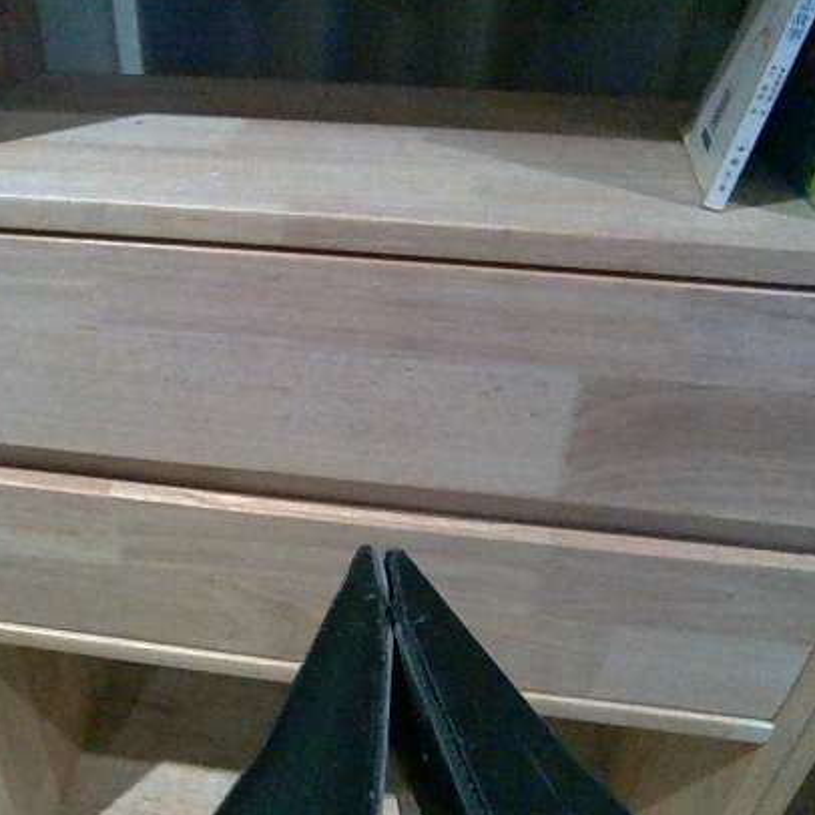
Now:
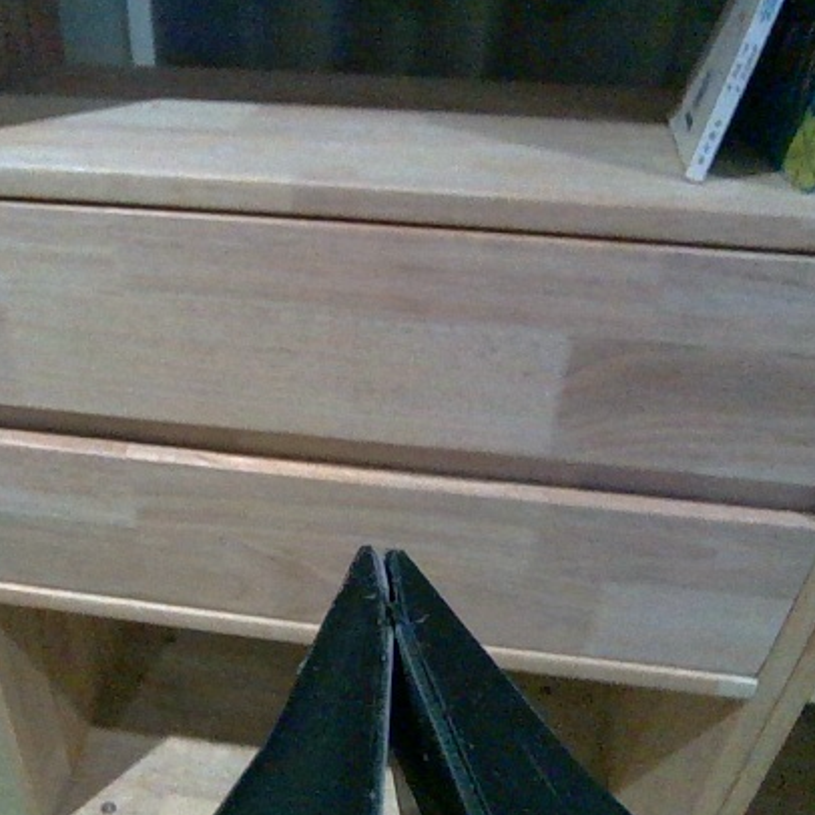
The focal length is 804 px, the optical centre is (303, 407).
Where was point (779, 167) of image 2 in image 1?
[805, 192]
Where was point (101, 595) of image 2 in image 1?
[86, 633]
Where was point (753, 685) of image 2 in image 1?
[769, 729]
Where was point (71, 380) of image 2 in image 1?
[50, 416]
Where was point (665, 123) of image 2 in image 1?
[680, 140]
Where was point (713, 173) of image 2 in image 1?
[734, 201]
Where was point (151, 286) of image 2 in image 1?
[133, 320]
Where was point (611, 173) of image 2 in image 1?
[624, 200]
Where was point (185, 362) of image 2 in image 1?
[170, 399]
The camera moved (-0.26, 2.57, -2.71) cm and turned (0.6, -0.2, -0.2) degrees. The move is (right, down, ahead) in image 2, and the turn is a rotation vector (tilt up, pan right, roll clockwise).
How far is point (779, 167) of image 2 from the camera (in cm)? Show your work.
In image 1: (805, 192)
Lens distortion: small
Without the rotation = (805, 192) rotated by (-0.6, 0.2, 0.2) degrees = (808, 202)
Disparity in y = 202 - 167 = 35 px
Pixels from centre = 202 - 407 = -205 px
Depth = (focal length * move down - pixels from centre * move ahead) / disparity = (804 * 2.57 - (-205) * (-2.71)) / 35 = (2066.28 - 555.55) / 35 = 1510.73 / 35 = 43.2 cm
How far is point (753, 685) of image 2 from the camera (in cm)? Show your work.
In image 1: (769, 729)
Lens distortion: small
Without the rotation = (769, 729) rotated by (-0.6, 0.2, 0.2) degrees = (774, 741)
Disparity in y = 741 - 685 = 56 px
Pixels from centre = 741 - 407 = 334 px
Depth = (focal length * move down - pixels from centre * move ahead) / disparity = (804 * 2.57 - 334 * (-2.71)) / 56 = (2066.28 - (-905.14)) / 56 = 2971.42 / 56 = 53.1 cm
